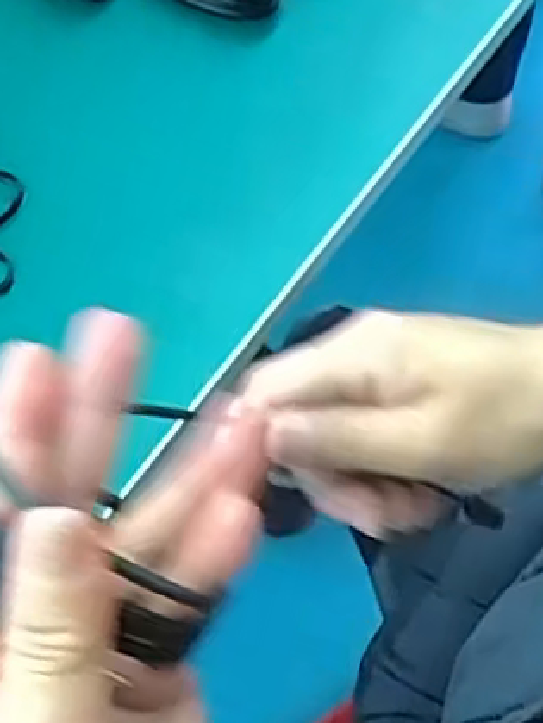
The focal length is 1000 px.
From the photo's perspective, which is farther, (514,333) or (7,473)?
(514,333)

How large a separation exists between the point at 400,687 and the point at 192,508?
0.739ft

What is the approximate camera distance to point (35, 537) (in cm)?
19.9

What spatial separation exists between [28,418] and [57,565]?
3.7cm

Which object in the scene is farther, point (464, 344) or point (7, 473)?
point (464, 344)

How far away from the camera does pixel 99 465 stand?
23.2cm

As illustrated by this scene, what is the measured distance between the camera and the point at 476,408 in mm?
312

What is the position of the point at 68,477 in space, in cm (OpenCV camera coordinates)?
(-4.6, 2.6, 22.8)

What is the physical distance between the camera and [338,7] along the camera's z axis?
18.07 inches

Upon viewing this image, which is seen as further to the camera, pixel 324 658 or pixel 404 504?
pixel 324 658

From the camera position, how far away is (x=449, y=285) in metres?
1.265

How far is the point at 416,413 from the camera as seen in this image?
31.4 cm

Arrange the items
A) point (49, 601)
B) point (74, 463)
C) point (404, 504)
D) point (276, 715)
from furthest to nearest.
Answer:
1. point (276, 715)
2. point (404, 504)
3. point (74, 463)
4. point (49, 601)

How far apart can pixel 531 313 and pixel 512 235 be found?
100 millimetres

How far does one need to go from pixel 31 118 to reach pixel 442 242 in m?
0.902

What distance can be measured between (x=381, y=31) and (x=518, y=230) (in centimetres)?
83.7

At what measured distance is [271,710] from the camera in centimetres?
94.3

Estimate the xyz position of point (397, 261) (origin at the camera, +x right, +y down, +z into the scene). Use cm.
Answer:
(15.8, -12.6, 126.8)

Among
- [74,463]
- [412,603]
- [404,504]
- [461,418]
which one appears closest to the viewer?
[74,463]

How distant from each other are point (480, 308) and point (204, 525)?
1.086 meters

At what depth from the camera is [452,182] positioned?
1275mm

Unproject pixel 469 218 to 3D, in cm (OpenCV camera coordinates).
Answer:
(24.9, -18.0, 126.7)

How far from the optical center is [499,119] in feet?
4.100
